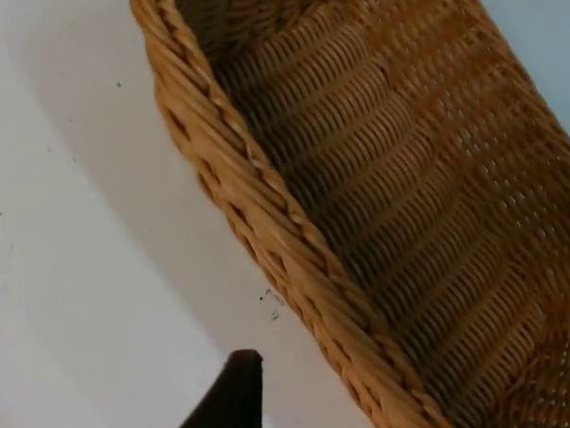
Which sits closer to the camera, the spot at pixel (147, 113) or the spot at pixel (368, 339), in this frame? Should be the spot at pixel (368, 339).
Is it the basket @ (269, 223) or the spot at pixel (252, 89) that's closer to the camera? The basket @ (269, 223), it seems.
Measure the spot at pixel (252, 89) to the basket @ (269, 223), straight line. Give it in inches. Close to 4.4 inches.
